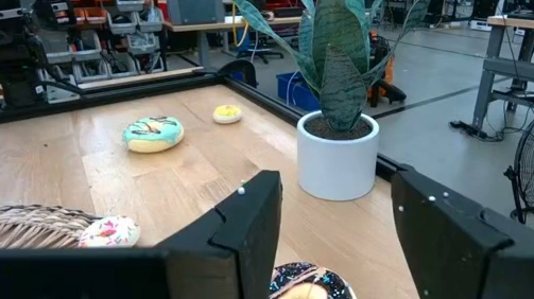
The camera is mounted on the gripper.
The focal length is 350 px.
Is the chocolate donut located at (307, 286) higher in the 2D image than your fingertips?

No.

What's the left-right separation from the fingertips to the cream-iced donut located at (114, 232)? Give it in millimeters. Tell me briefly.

178 millimetres left, more or less.

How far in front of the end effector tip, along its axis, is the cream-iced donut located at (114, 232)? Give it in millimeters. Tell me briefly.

Roughly 152 millimetres.

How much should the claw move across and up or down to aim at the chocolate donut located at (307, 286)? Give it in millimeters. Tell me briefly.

That's 9 millimetres left and 139 millimetres down.

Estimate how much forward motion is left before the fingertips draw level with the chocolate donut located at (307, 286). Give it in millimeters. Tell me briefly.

91 millimetres along the approach axis.

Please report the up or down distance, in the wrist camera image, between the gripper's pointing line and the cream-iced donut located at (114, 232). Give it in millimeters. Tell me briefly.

142 millimetres down in the wrist view.

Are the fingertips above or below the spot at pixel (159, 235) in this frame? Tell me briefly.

In the frame, the fingertips are above the spot at pixel (159, 235).

